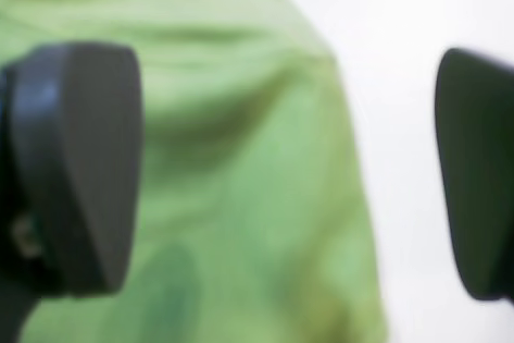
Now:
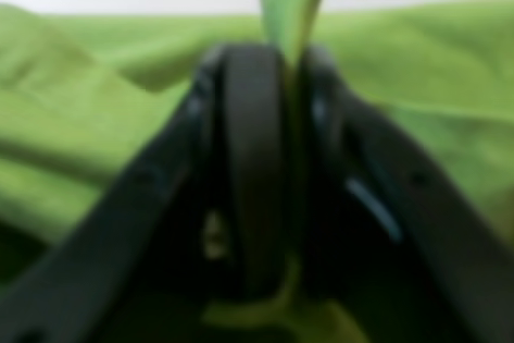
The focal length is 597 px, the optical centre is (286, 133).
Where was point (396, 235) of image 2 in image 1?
on the gripper
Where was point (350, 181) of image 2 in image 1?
on the gripper
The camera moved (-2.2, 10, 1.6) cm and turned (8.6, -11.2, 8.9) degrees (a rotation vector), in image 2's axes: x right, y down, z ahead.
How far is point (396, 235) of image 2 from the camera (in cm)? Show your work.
In image 1: it moves with the camera, so can't triangulate
Depth ≈ 7.7 cm
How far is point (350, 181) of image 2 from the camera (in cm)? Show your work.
In image 1: it moves with the camera, so can't triangulate
Depth ≈ 8.9 cm
